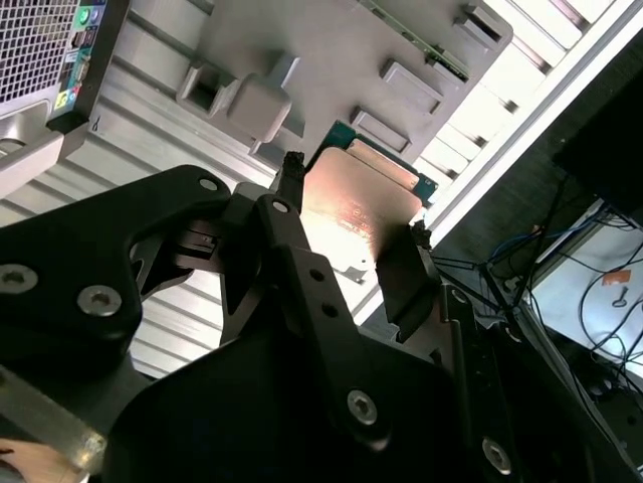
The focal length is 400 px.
In this image, the depth of the grey fixture plate at (301, 40) is roughly 32.9 centimeters.
In this image, the depth of the surface at (624, 319) is roughly 145.3 centimeters.
In this image, the depth of the cpu at (354, 196) is roughly 14.3 centimeters.
In this image, the depth of the surface at (192, 240) is roughly 10.3 centimeters.
